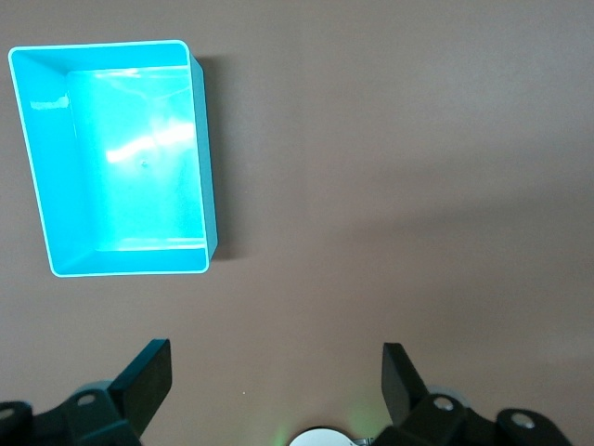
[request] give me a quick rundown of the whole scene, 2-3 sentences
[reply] An empty bright blue open bin sits at the upper left of a plain brownish-grey surface. Two black gripper fingers come in from the bottom corners, with part of a round white object between them at the bottom edge. The rest of the surface is clear apart from soft shadows and a faint green glow near the white object.
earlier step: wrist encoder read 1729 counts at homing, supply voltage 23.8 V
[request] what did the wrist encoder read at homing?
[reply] 1729 counts
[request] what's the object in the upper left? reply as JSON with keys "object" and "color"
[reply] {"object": "open rectangular bin", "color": "bright blue"}
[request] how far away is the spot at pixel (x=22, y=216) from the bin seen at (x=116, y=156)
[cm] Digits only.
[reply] 20.3
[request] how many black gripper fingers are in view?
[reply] two
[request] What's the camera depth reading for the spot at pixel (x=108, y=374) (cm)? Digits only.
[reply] 68.7
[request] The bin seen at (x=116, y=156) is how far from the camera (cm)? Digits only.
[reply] 60.0
